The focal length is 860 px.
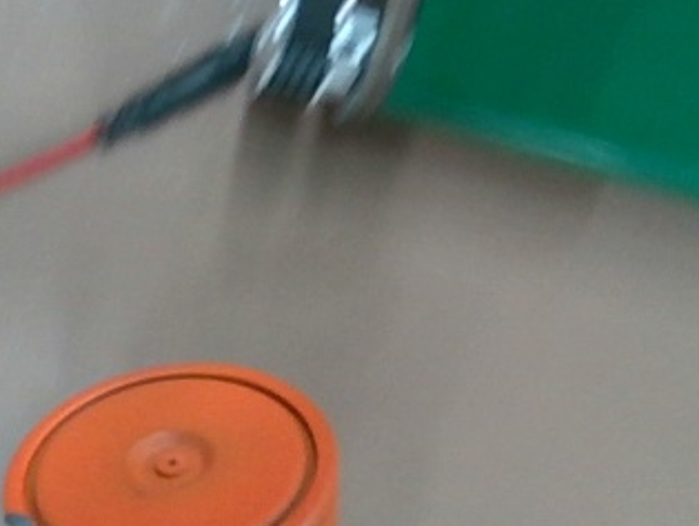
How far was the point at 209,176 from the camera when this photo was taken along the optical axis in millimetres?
251

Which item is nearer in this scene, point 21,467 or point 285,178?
point 21,467

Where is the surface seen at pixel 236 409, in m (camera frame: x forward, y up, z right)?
(0.127, -0.022, -0.017)

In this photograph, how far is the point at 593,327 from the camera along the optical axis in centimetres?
29.6

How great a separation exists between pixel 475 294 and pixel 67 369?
130 millimetres

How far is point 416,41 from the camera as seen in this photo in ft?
0.62

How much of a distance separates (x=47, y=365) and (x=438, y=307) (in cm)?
12.3

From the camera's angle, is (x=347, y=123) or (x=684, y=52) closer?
(x=684, y=52)

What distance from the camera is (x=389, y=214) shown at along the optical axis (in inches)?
10.57

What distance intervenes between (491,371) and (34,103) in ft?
0.55

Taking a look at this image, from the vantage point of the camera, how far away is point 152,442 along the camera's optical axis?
12.2 cm

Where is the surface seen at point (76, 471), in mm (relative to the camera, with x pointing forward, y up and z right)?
(118, -29, -38)

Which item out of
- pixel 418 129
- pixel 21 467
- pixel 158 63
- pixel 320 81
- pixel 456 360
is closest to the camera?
pixel 21 467

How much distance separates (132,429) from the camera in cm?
12.4

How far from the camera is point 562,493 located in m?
0.31

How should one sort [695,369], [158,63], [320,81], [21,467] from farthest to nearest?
[695,369]
[158,63]
[320,81]
[21,467]

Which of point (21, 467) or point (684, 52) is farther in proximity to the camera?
point (684, 52)

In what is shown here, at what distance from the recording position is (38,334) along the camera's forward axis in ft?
0.81

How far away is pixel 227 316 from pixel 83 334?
0.144 feet

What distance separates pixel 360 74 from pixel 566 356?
5.73 inches

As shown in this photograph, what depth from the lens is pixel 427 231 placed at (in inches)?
10.75

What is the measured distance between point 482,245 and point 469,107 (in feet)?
0.29

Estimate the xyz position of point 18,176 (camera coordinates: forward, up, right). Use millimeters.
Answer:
(236, 25, -94)
